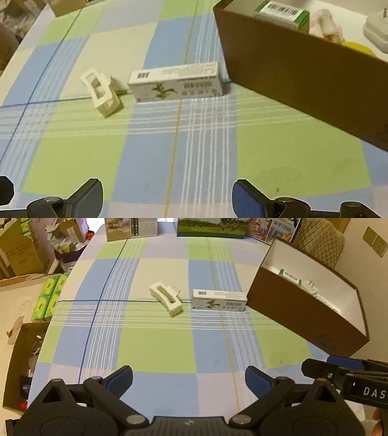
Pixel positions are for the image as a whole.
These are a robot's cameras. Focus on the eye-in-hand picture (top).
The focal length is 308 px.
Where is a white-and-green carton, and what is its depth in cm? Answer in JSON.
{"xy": [176, 83], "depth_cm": 40.3}
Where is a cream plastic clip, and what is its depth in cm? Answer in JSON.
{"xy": [102, 91], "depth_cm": 45.2}
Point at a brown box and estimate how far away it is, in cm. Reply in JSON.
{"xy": [352, 91], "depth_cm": 26.5}
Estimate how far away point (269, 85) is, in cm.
36.2
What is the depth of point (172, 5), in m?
0.583
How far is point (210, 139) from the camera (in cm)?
36.8
